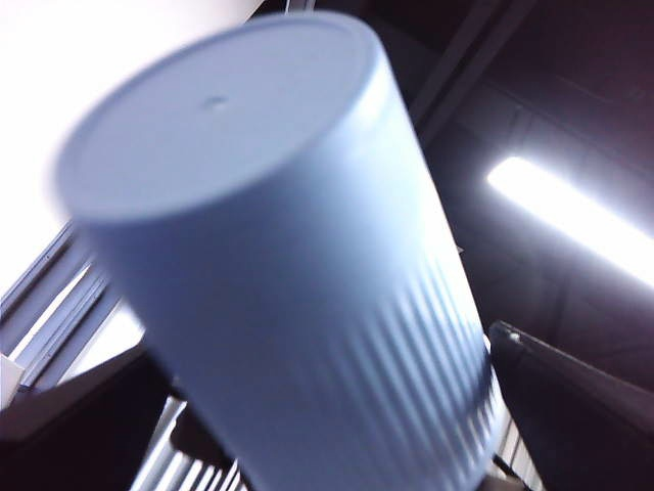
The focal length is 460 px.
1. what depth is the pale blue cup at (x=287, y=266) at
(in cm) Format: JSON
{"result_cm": 7.4}
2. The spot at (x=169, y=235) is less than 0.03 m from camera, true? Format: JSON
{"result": false}
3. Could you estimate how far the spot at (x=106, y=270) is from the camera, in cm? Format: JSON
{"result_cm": 7.8}
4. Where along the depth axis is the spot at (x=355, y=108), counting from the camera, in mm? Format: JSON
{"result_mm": 73}
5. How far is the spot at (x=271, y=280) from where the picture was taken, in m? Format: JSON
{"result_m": 0.075}
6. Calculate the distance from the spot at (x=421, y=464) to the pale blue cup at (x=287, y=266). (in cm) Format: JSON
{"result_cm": 5.9}
